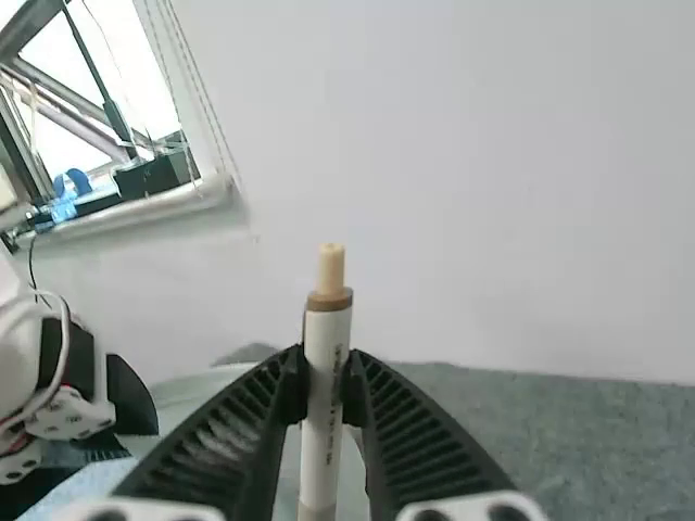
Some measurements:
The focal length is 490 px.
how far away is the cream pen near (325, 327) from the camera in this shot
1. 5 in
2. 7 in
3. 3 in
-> 1.
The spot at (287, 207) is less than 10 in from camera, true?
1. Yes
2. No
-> 2.
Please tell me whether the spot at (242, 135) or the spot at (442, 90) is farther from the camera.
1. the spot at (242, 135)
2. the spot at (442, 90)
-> 1.
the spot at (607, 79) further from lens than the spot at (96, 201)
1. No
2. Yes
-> 1.
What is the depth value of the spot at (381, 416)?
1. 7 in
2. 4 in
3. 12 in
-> 2.
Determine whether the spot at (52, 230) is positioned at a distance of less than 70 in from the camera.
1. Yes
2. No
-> 1.
